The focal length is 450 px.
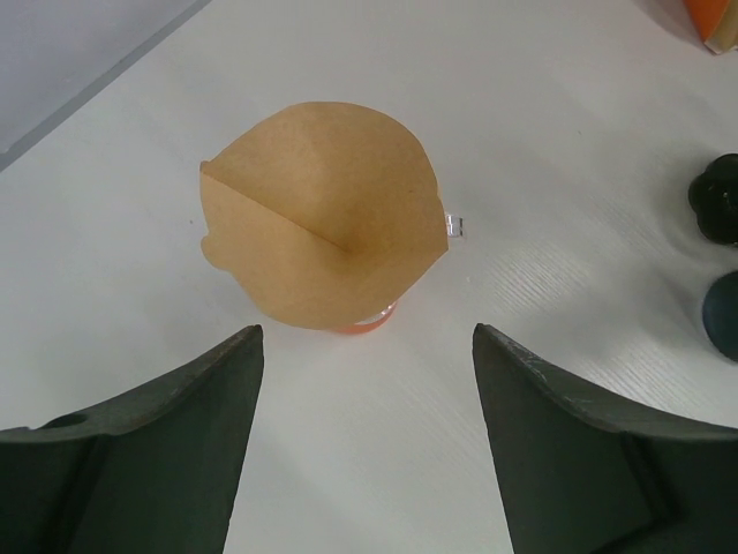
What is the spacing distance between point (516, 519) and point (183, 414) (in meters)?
0.081

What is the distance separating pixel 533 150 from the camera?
1.473 feet

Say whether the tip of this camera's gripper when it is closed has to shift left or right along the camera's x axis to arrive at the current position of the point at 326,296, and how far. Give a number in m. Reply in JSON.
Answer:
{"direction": "left", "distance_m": 0.021}

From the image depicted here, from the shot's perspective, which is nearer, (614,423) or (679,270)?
(614,423)

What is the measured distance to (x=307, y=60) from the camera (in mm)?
472

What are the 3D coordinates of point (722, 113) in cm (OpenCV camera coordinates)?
(35.4, -16.9, 45.2)

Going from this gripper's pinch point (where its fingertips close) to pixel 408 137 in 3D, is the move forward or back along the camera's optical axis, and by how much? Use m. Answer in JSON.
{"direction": "forward", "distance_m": 0.062}

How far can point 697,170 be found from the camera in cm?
44.3

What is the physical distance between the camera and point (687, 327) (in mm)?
416

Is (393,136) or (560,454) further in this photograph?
(393,136)

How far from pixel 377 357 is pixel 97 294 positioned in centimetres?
27.8

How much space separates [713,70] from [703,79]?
0.53 inches

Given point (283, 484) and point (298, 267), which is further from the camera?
point (283, 484)

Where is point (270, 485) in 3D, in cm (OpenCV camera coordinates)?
(-9.1, 18.2, 39.9)

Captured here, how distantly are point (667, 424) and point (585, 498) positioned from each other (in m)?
0.018

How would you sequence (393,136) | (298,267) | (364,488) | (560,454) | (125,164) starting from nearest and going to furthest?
(560,454), (393,136), (298,267), (364,488), (125,164)

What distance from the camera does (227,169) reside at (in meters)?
0.213

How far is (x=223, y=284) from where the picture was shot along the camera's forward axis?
433 millimetres

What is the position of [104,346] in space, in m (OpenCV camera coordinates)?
(-0.255, 0.063, 0.424)

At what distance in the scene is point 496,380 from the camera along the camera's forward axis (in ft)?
0.401

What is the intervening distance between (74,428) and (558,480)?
0.082 meters

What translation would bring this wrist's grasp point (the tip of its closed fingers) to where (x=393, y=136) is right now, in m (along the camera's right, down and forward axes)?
(0.012, -0.086, 0.064)

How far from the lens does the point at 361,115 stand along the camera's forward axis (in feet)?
0.701

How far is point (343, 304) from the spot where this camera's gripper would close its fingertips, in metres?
0.068

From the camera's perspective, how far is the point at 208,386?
0.099 metres

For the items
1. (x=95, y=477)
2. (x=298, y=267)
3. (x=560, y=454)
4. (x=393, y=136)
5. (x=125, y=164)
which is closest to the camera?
(x=95, y=477)

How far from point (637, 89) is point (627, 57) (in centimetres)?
3.7
